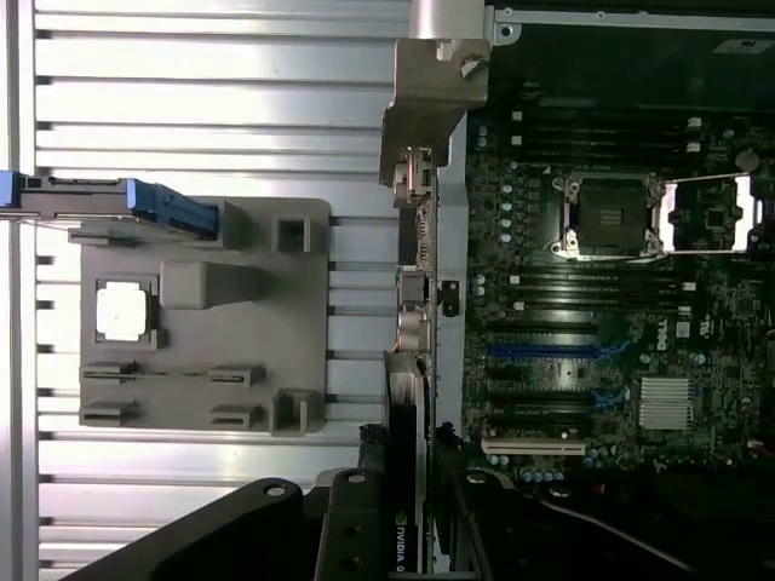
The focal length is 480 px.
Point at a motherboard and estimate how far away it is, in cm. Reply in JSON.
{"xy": [620, 354], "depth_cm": 41.1}
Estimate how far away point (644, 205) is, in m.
0.40
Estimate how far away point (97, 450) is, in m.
0.43
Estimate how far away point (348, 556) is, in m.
0.08
